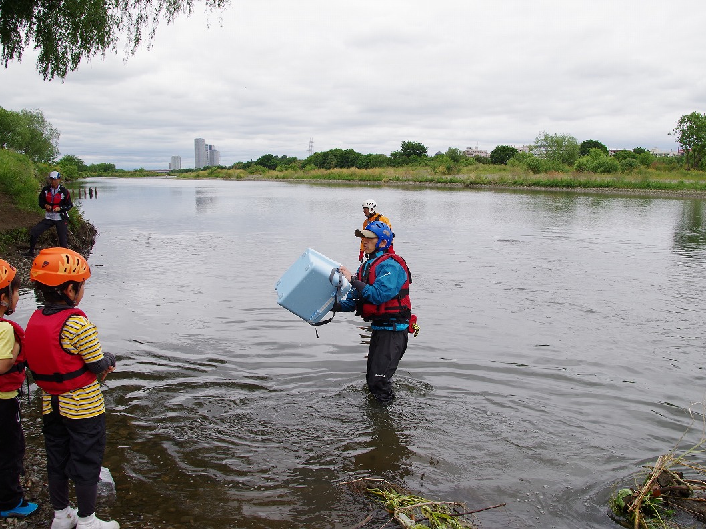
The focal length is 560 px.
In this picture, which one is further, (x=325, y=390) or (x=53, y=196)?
(x=53, y=196)

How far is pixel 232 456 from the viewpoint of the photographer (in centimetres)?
513

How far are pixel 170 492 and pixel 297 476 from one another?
1031mm

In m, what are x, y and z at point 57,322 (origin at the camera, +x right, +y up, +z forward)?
(-1.81, -0.35, 3.48)

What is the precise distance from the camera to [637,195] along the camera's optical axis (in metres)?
53.1

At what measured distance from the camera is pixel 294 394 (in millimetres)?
6569

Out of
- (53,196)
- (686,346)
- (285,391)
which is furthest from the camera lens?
(53,196)

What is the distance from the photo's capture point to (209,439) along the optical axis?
5.44m

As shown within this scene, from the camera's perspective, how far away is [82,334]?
138 inches

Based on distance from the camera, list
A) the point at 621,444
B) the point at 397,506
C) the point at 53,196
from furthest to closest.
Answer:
the point at 53,196 → the point at 621,444 → the point at 397,506

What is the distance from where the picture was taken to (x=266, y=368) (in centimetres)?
737

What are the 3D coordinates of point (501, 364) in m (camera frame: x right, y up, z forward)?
(2.07, -1.40, 7.76)

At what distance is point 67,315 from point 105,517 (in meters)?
1.60

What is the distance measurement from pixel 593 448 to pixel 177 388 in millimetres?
4592

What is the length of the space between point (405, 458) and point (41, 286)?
11.2ft

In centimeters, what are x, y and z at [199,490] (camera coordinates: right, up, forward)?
(-125, -183, 458)

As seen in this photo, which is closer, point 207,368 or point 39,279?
point 39,279

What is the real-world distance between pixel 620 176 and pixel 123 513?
2713 inches

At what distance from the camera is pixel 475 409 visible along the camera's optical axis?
250 inches

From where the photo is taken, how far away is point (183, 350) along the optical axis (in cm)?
798

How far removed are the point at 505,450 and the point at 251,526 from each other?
8.51 ft

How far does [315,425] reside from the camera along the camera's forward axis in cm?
579

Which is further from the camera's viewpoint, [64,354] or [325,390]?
[325,390]
